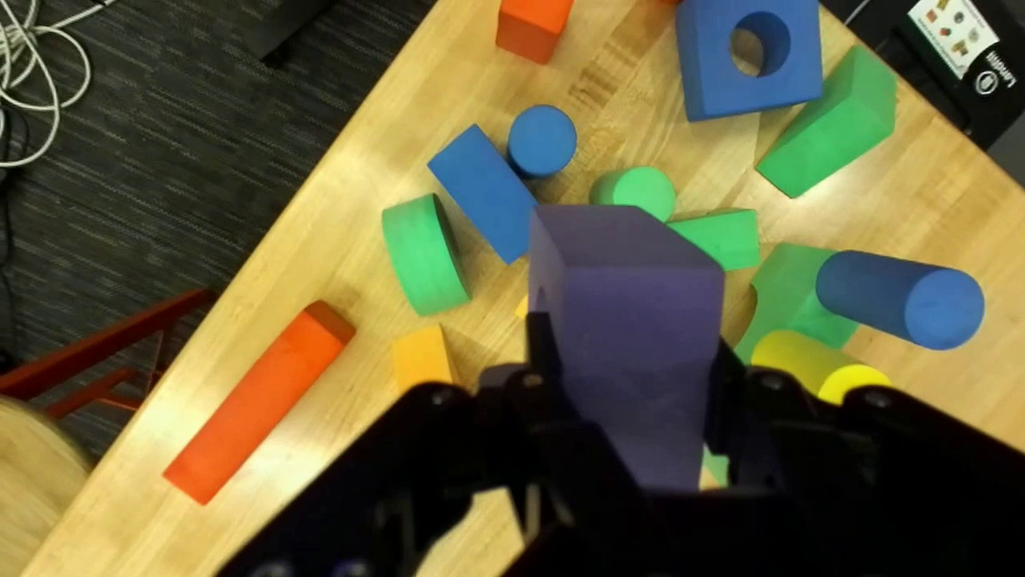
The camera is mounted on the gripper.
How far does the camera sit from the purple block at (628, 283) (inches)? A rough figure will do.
About 6 inches.

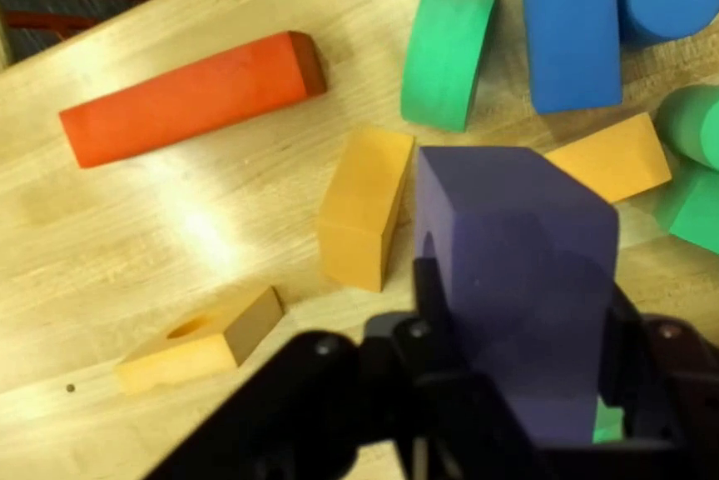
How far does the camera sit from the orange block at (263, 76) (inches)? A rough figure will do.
About 13 inches.

